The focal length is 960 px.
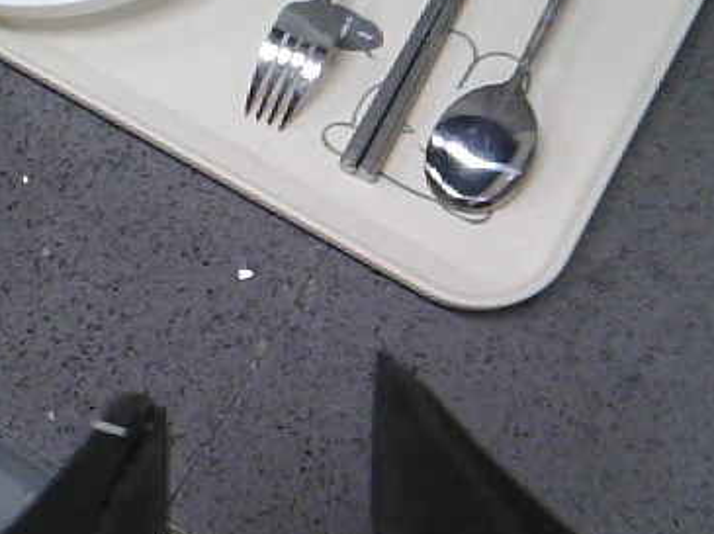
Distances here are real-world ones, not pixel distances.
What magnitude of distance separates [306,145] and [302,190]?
0.019 meters

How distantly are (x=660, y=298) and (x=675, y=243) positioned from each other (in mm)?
22

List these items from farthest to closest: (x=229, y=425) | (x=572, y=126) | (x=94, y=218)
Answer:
(x=572, y=126) > (x=94, y=218) > (x=229, y=425)

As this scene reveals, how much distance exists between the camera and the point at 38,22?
360mm

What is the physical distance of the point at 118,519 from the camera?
0.085 meters

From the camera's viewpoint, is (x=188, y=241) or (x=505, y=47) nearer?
(x=188, y=241)

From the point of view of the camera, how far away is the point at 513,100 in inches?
13.68

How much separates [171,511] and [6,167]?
137 millimetres

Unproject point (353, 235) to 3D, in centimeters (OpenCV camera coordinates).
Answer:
(-0.1, -1.1, 34.0)

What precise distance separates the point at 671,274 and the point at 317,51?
148 millimetres

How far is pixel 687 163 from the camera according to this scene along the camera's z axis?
364mm

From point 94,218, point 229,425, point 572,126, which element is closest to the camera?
point 229,425

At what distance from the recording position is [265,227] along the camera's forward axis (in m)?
0.341

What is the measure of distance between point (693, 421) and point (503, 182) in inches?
3.88

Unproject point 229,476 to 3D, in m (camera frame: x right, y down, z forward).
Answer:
(-0.041, 0.067, 0.311)

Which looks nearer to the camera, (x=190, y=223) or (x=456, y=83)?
(x=190, y=223)

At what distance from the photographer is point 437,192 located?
13.74 inches

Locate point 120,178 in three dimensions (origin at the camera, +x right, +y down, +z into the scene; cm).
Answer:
(-8.6, -3.2, 34.3)

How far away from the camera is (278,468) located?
31.3cm

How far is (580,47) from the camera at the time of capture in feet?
1.237

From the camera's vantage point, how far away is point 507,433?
32.4cm

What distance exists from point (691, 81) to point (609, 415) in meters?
0.136

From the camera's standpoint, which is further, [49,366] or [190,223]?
[190,223]
